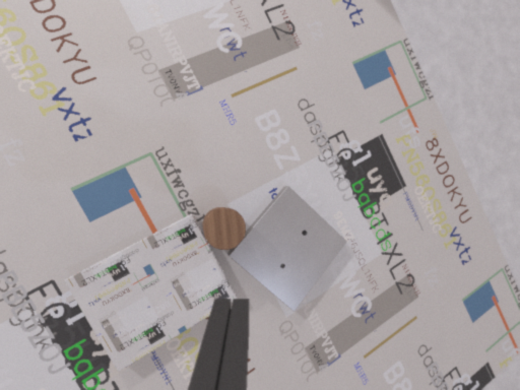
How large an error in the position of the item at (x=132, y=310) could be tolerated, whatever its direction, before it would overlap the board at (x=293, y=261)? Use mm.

Around 10 mm.

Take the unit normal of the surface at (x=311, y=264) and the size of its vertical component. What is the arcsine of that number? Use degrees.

Around 90 degrees.

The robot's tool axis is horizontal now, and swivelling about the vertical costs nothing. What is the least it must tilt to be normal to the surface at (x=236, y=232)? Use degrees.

Around 90 degrees.

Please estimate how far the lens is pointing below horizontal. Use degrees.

Around 77 degrees.

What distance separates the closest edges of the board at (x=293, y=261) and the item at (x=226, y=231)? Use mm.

Around 6 mm.

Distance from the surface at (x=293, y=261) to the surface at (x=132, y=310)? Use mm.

Around 135 mm.

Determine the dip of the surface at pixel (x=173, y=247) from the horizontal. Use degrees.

Around 0 degrees.

